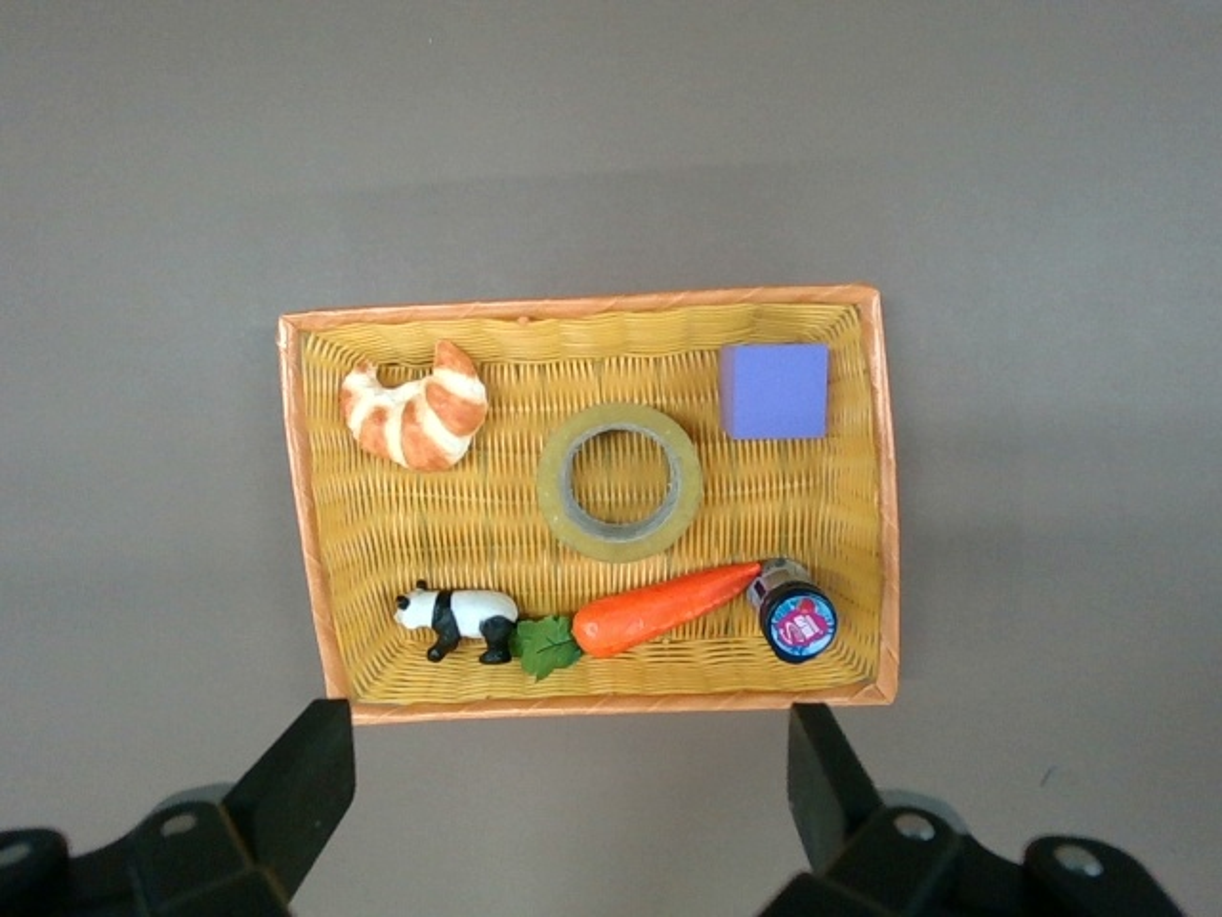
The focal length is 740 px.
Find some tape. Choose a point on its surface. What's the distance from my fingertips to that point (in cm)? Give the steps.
Where the fingertips would meet: at (570, 746), depth ≈ 16.4 cm
Tape: at (617, 543), depth ≈ 50.8 cm
Ahead = object depth - fingertip depth = 50.8 - 16.4 = 34.4 cm
Right of the fingertips ≈ 1.1 cm
Down from the fingertips ≈ -1.0 cm
Distance = sqrt(ahead^2 + right^2 + down^2) = sqrt(34.4^2 + 1.1^2 + (-1.0)^2) = 34.4 cm
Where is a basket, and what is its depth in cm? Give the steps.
Position in the image: (812, 501)
Edges: (299, 519), (894, 491)
Size in the image = sqrt((894 - 299)^2 + (519 - 491)^2) = 596 px
True size ≈ 39.6 cm
Distance from the camera = focal length * true size / size in the image = 740 * 39.6 / 596 = 49.2 cm
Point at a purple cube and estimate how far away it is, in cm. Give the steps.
Position in the image: (774, 383)
Edges: (720, 391), (825, 391)
Size in the image = 825 - 720 = 105 px
True size ≈ 6.8 cm
Distance from the camera = focal length * true size / size in the image = 740 * 6.8 / 105 = 47.9 cm
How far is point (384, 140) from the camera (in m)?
0.528
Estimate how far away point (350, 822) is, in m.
0.590
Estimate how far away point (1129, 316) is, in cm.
53.6
